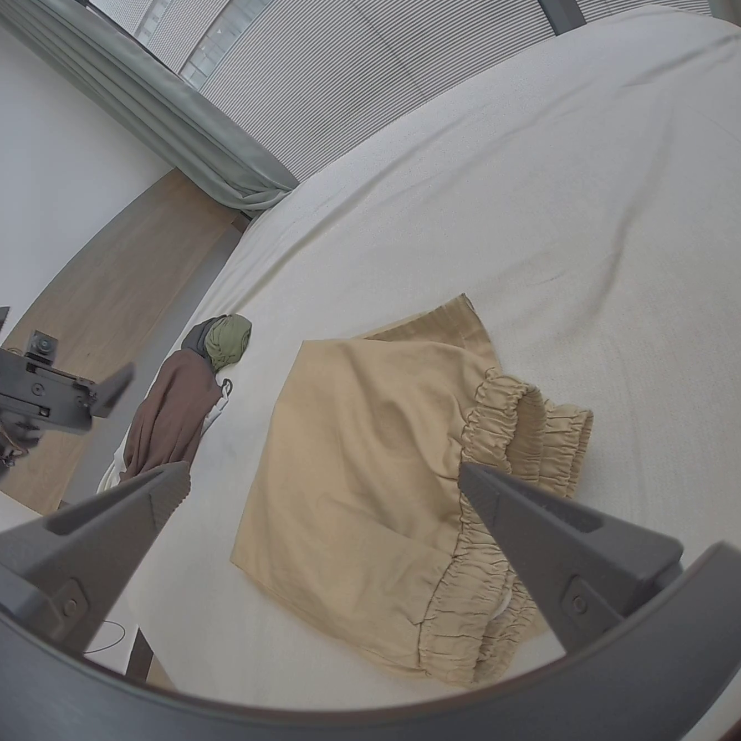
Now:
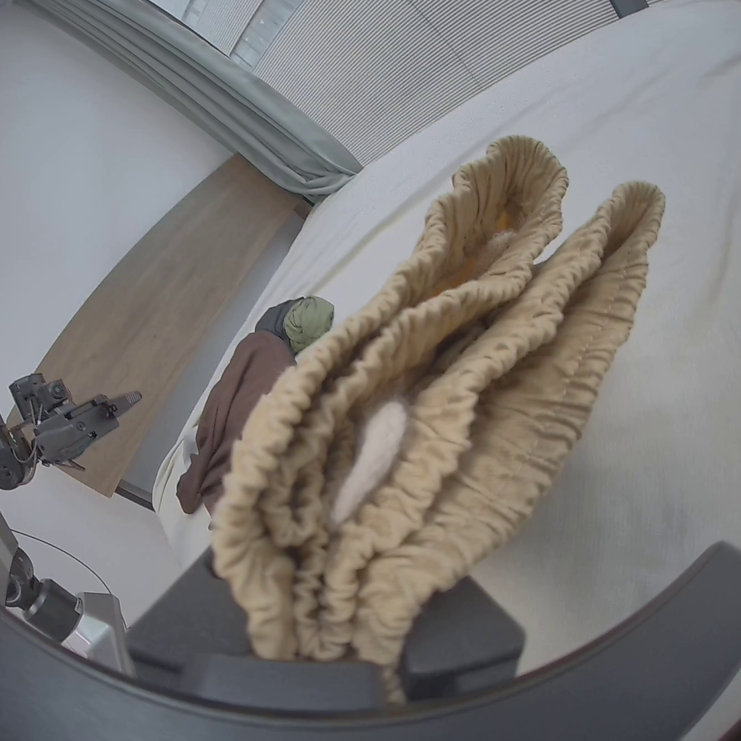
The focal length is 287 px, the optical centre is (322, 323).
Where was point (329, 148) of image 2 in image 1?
[266, 165]
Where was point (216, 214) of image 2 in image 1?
[152, 229]
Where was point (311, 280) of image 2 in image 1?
[236, 297]
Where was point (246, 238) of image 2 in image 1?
[182, 254]
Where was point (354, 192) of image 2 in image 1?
[286, 208]
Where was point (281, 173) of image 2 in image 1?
[218, 188]
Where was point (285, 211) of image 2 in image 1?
[223, 226]
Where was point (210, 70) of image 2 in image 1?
[152, 84]
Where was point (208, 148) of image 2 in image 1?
[147, 162]
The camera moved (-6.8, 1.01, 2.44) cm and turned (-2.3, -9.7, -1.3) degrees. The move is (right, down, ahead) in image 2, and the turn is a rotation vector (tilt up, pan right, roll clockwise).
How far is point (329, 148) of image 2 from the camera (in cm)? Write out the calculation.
Same point in image 1: (266, 165)
Lens distortion: too large to triangulate
Depth by eye ≈ 115.4 cm
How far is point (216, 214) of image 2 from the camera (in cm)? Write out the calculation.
Same point in image 1: (152, 229)
Lens distortion: too large to triangulate
Depth by eye ≈ 110.1 cm
